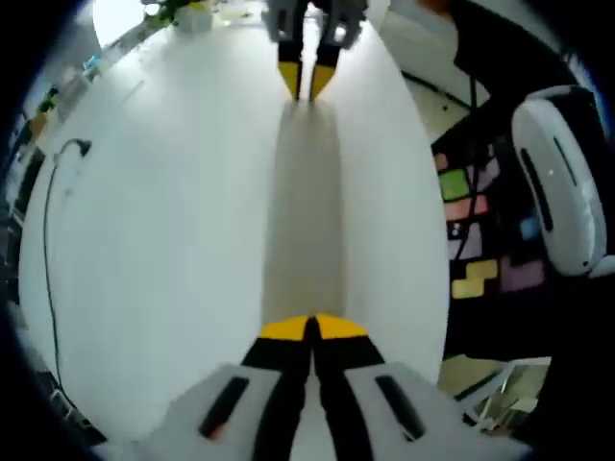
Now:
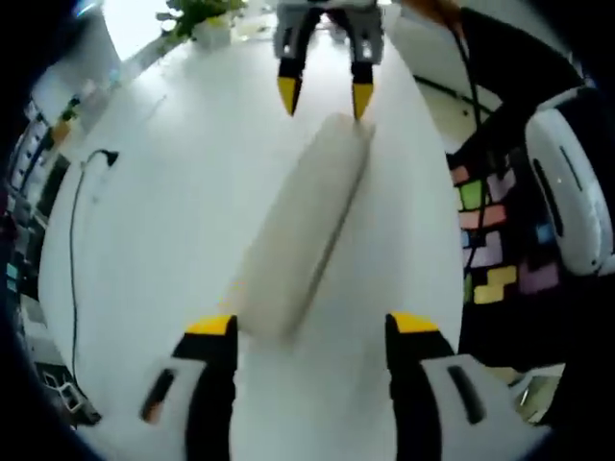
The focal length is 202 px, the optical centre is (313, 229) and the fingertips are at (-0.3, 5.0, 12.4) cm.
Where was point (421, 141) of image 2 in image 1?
[407, 132]
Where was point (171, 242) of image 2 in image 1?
[150, 240]
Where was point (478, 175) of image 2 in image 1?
[459, 163]
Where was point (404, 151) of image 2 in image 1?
[389, 141]
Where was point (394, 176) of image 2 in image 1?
[379, 166]
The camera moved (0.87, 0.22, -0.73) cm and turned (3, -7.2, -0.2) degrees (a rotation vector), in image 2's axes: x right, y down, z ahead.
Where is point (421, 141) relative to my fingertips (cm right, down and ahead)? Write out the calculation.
In image 1: (407, 132)
Lens distortion: too large to triangulate
Depth by eye ≈ 23.0 cm
Right of the camera ≈ 14.8 cm
Down from the camera ≈ -12.0 cm
From the fingertips = (right, down, depth) - fingertips = (14.8, -12.0, 23.0) - (-0.3, 5.0, 12.4) = (15.1, -17.0, 10.6) cm
Would the fingertips close on that exact spot? no
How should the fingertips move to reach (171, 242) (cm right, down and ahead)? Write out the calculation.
In image 1: (150, 240)
Lens distortion: too large to triangulate
Depth by eye ≈ 18.4 cm
Right of the camera ≈ -15.8 cm
Down from the camera ≈ 1.6 cm
From the fingertips = (right, down, depth) - fingertips = (-15.8, 1.6, 18.4) - (-0.3, 5.0, 12.4) = (-15.5, -3.4, 6.0) cm
Would the fingertips close on that exact spot? no
